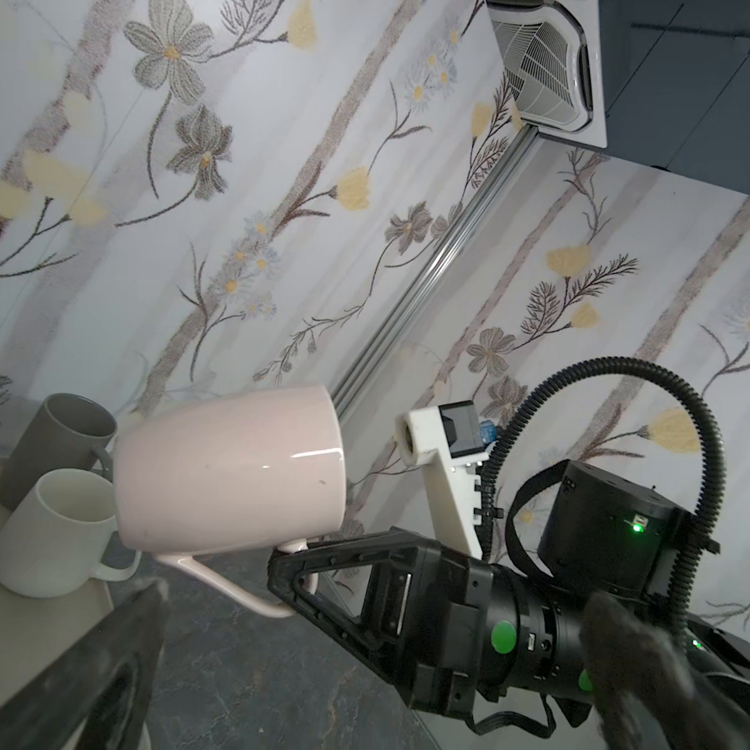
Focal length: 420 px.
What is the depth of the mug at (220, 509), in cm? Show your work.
Real span ≈ 10.5 cm
Endpoints: (116, 520), (345, 496)
Span in pixels = √((345 − 116)² + (520 − 496)²) = 230 px
Depth = focal length × real span ÷ span in pixels = 420 × 10.5 ÷ 230 = 19.2 cm
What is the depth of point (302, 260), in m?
0.749
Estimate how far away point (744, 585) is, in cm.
56.7
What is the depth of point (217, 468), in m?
0.195
